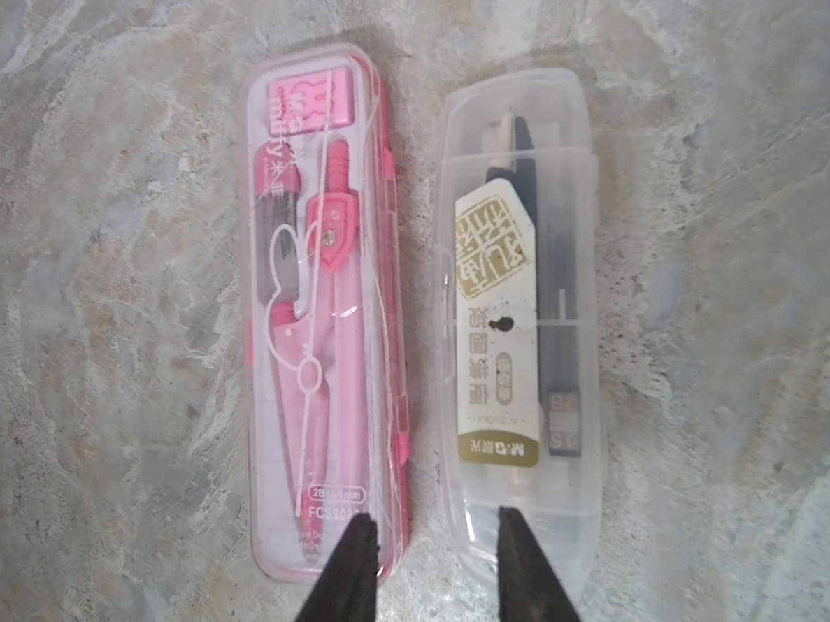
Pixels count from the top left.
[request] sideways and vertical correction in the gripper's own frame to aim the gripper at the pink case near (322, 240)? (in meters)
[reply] 0.037 left, 0.024 up
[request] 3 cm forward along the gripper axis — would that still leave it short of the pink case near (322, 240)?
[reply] Yes.
